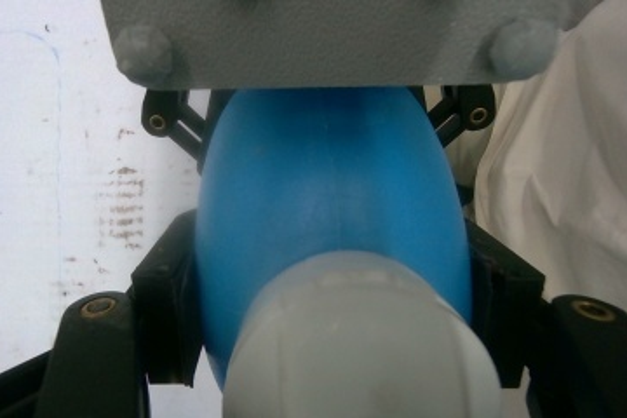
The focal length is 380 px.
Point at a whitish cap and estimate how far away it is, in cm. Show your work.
Location: (361, 347)
Opposite edges: (241, 334), (472, 334)
Apparent size = 472 - 241 = 231 px
Real size ≈ 3.5 cm
Distance from the camera = focal length * real size / apparent size = 380 * 3.5 / 231 = 5.8 cm
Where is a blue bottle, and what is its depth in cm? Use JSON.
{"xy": [331, 190], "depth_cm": 7.2}
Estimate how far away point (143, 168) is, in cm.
33.8
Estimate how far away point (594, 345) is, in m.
0.060
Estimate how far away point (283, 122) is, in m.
0.077
